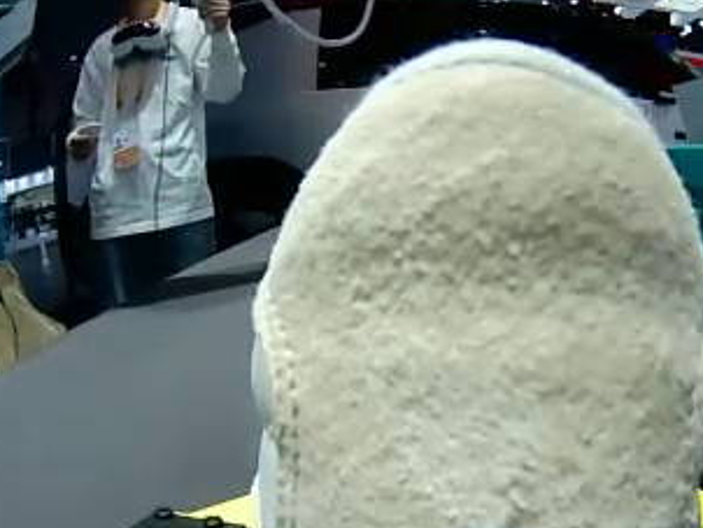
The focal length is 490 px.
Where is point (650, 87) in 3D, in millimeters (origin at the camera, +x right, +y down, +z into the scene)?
(1576, -1035, 2239)

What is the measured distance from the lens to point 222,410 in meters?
0.24

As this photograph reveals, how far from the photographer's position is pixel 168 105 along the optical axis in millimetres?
1432

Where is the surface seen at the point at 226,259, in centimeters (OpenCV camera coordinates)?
(-17.3, -0.9, 66.9)

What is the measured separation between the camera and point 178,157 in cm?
148.1

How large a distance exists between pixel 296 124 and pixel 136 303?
7.605ft

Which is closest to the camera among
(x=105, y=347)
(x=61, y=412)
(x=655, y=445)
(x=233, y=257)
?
(x=655, y=445)

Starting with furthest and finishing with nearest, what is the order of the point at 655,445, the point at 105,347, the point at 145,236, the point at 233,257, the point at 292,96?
1. the point at 292,96
2. the point at 145,236
3. the point at 233,257
4. the point at 105,347
5. the point at 655,445

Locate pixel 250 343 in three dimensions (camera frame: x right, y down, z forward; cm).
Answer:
(-7.2, 5.3, 33.8)

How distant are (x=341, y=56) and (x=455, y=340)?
111.36 inches

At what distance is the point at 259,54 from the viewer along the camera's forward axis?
265.7 cm

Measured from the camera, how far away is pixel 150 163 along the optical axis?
143.3 centimetres

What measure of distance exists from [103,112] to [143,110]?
0.14 m

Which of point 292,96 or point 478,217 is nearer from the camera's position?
point 478,217

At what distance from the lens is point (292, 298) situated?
65mm

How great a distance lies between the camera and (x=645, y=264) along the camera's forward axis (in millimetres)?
54

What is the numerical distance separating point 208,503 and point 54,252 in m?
3.64

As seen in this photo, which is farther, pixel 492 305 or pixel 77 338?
pixel 77 338

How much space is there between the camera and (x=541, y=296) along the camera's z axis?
5.4 centimetres

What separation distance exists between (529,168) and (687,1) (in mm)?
6912

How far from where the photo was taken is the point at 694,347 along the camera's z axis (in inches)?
2.12

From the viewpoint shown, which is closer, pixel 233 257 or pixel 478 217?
pixel 478 217

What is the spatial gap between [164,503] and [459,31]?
2745 mm
